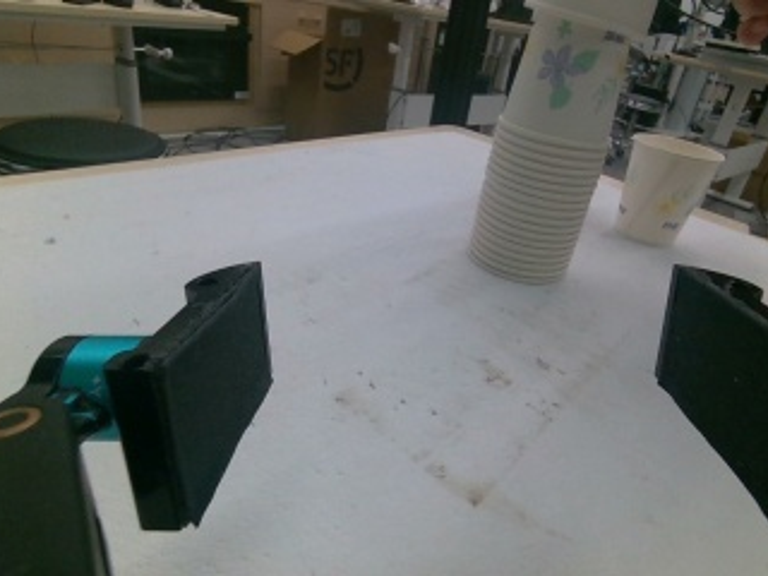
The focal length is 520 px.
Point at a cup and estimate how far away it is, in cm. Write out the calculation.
Pixel: (673, 164)
Edge pixels: (624, 182), (701, 199)
Size in pixels = sqrt((701 - 624)^2 + (199 - 182)^2) = 79 px
True size ≈ 6.2 cm
Distance = focal length * true size / size in pixels = 520 * 6.2 / 79 = 40.8 cm
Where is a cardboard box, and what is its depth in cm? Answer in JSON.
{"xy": [334, 46], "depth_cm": 248.2}
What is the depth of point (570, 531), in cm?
18.4
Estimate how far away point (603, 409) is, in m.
0.25
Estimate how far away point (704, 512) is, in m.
0.20
